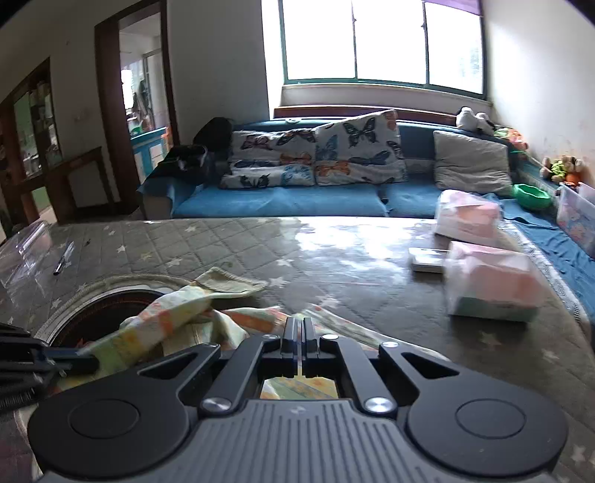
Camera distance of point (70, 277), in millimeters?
385 millimeters.

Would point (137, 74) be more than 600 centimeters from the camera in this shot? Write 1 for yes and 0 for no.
0

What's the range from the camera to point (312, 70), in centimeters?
217.3 centimeters.

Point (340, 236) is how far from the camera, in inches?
17.3 inches.

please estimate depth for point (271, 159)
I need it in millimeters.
1702 millimeters.

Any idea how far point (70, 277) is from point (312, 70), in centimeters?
259.5 centimeters.

